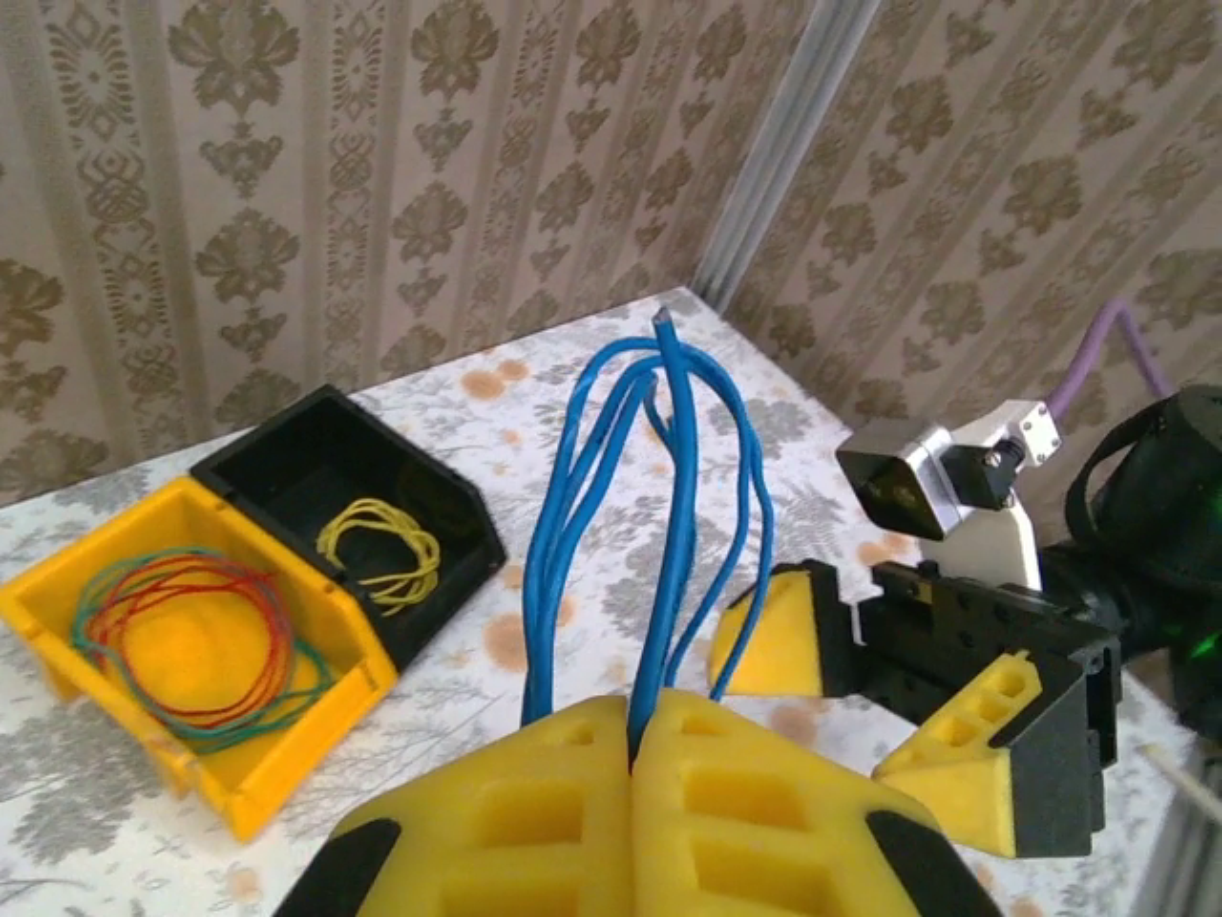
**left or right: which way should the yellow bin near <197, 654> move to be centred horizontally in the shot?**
right

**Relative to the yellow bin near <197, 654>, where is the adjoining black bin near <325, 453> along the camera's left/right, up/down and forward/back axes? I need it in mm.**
right: 38 mm, then up: 127 mm, then forward: 112 mm

